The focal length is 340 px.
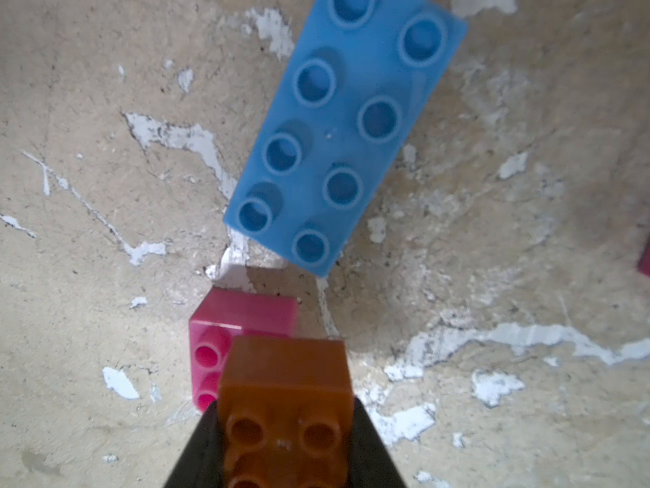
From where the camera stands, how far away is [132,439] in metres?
0.143

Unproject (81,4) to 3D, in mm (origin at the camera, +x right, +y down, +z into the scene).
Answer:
(-72, -66, 87)

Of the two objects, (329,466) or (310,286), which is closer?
(329,466)

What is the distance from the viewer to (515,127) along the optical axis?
97 mm

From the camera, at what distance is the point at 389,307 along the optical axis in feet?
0.382

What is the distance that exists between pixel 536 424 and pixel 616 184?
3.02 inches

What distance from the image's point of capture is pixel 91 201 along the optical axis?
0.108 metres

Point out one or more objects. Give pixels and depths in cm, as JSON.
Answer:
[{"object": "square orange-brown lego brick", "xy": [287, 396], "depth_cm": 8.0}, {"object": "long light-blue brick", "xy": [342, 115], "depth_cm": 7.9}, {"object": "pink brick", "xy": [242, 315], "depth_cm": 10.7}]

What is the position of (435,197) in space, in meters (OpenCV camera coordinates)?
(0.031, -0.013, 0.104)

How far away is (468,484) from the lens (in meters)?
0.139

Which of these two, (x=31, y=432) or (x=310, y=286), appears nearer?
(x=310, y=286)

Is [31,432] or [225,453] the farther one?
[31,432]

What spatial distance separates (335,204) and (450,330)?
0.063 m

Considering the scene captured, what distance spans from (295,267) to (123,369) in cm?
8.5

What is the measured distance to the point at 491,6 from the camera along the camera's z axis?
88mm

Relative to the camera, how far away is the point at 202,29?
3.53 inches

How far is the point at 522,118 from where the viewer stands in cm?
9.6

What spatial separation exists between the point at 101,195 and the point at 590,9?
14.6 cm
